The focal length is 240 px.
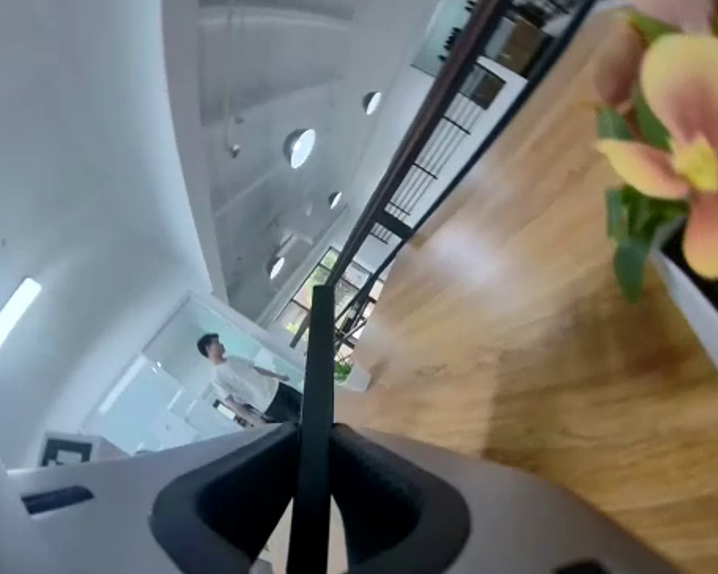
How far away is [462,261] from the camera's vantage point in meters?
0.416

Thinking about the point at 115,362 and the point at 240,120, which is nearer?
the point at 115,362

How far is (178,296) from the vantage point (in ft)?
7.338

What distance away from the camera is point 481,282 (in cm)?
32.4

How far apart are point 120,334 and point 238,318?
137.9cm

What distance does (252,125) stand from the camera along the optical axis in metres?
2.905

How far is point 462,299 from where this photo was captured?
34.2 centimetres

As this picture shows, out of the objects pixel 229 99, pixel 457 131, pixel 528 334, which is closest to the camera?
pixel 528 334

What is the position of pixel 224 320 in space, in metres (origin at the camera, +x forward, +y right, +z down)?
(2.429, -1.542, 0.367)

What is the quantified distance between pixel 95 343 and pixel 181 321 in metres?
1.049

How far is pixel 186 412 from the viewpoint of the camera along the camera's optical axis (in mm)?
1785

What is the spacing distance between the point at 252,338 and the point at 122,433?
1778mm

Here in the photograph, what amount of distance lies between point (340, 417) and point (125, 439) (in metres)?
2.696

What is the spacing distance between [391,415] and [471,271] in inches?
9.67

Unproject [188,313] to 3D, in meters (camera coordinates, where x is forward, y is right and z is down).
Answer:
(2.372, -2.033, 0.293)

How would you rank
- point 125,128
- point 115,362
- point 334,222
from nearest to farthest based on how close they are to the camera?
1. point 125,128
2. point 115,362
3. point 334,222

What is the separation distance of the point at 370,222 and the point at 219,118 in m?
2.767

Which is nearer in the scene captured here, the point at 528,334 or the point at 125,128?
the point at 528,334

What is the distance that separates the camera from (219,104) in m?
2.170

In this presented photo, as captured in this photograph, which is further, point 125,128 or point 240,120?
point 240,120

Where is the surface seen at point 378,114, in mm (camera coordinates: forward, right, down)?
(4885, 570, -3913)

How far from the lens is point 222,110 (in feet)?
7.446

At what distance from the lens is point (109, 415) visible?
4.480ft
